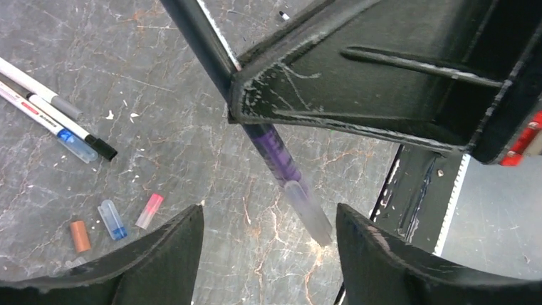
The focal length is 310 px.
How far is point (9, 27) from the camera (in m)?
0.329
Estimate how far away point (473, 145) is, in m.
0.102
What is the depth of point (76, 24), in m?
0.353
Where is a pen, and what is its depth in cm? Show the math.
Position in the image: (98, 145)
Edge pixels: (27, 94), (113, 156)
Span in the image = √((113 - 27)² + (156 - 94)²) = 106 px
Actual span ≈ 10.6 cm
Distance = focal length · actual span / span in the image = 310 · 10.6 / 106 = 31.0 cm
